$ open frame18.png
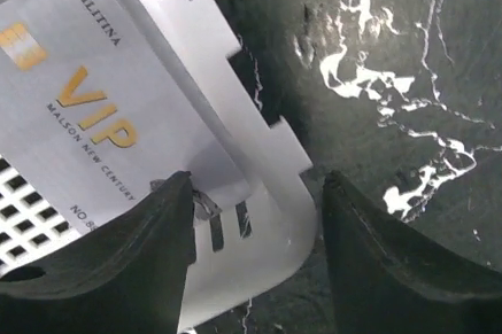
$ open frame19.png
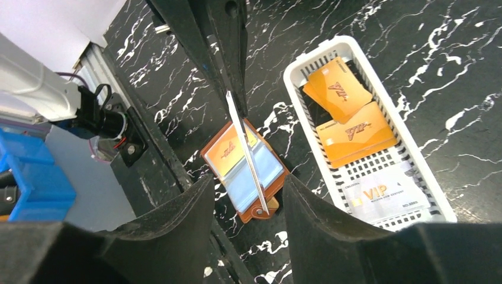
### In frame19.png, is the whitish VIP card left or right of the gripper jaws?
Right.

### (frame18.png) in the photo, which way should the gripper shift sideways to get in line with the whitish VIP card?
Left.

